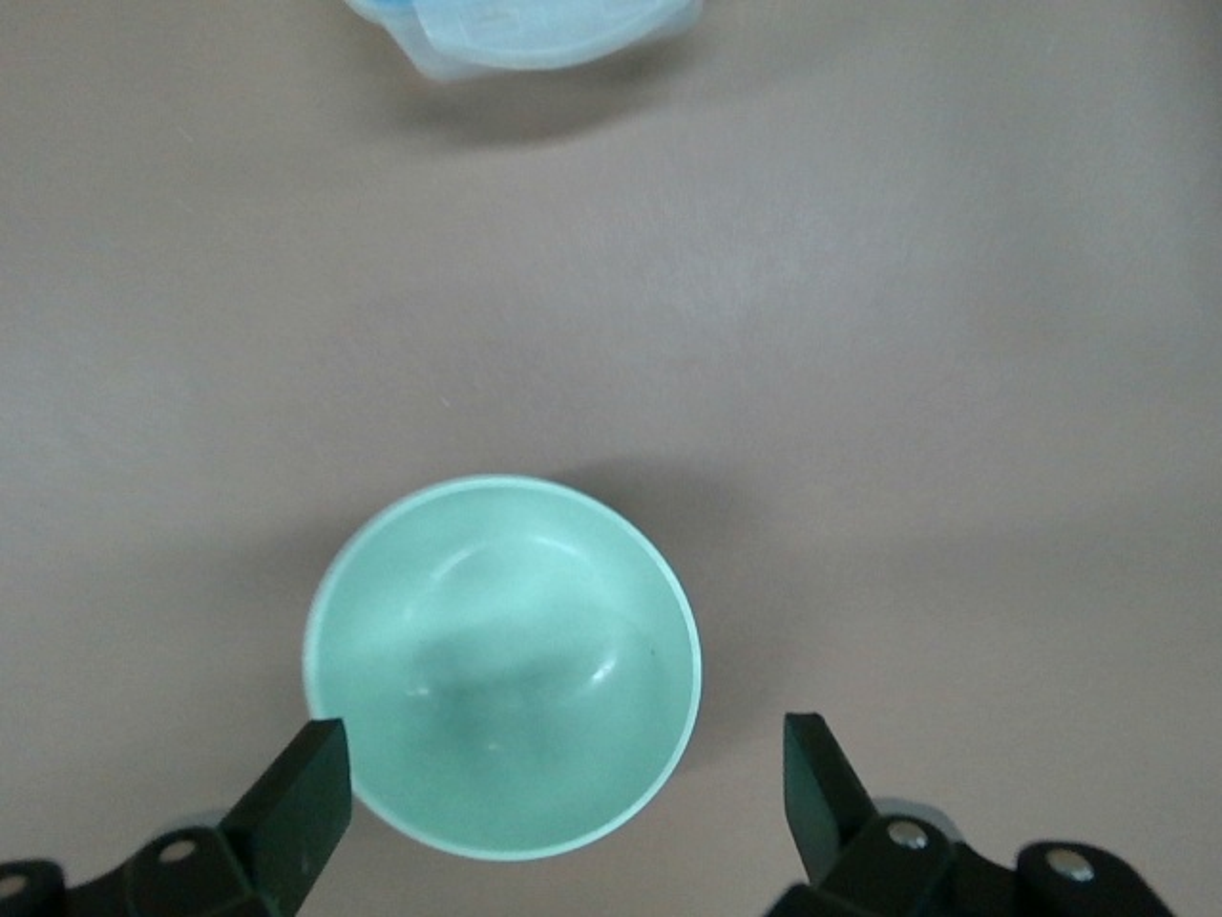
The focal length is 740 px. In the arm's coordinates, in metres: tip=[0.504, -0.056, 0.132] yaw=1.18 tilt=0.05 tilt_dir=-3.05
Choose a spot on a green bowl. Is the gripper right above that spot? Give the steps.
Green bowl: pixel (503, 648)
Where the gripper would land: (590, 597)
Offset right in the picture ≈ -0.034 m
Offset up in the picture ≈ -0.020 m
Picture right, in the arm's axes = (cos(yaw), sin(yaw)) = (cos(1.18), sin(1.18)) = (0.381, 0.925)
Picture up, in the arm's axes = (-sin(yaw), cos(yaw)) = (-0.925, 0.381)
Move = offset right × picture right + offset up × picture up = -0.034 × (0.381, 0.925) + (-0.020) × (-0.925, 0.381) = (0.006, -0.039) m
Target = tip + move = (0.504, -0.056) + (0.006, -0.039) = (0.510, -0.095) m
Distance to move = √(0.006² + (-0.039)²) = 0.039 m
Lined up (within 0.02 m)? 0.039 ≥ 0.02, so no
